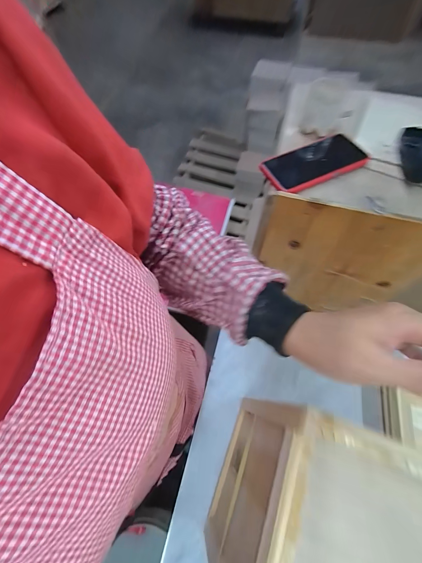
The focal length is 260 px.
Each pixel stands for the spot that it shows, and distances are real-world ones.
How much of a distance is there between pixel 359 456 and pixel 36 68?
0.36m

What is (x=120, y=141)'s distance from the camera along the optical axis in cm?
21.4

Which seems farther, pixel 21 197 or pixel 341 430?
pixel 341 430

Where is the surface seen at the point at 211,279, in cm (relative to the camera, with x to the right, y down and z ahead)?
(0.1, -0.2, 26.4)

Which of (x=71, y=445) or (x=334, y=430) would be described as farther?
(x=334, y=430)

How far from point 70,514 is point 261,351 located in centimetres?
49.2

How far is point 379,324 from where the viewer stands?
0.19 metres

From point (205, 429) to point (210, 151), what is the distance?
6.282ft

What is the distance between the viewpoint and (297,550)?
0.678ft

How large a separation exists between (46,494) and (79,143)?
19.7 cm

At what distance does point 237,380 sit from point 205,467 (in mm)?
184

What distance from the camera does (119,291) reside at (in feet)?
0.55

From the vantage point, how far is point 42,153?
0.13 meters

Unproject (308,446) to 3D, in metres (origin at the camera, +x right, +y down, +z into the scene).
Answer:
(0.088, 0.149, 0.231)

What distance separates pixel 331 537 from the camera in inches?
8.44

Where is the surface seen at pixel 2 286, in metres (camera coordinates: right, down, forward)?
(-0.093, 0.002, 0.114)

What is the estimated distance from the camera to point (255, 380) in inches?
22.73

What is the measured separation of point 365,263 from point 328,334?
327mm

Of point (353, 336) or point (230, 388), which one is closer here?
point (353, 336)

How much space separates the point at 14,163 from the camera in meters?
0.12

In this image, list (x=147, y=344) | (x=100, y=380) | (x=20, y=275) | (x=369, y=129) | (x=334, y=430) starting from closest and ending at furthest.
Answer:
(x=20, y=275) → (x=100, y=380) → (x=147, y=344) → (x=334, y=430) → (x=369, y=129)

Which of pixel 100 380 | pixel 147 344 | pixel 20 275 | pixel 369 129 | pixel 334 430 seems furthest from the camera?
pixel 369 129

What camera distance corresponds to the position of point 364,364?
0.18 meters
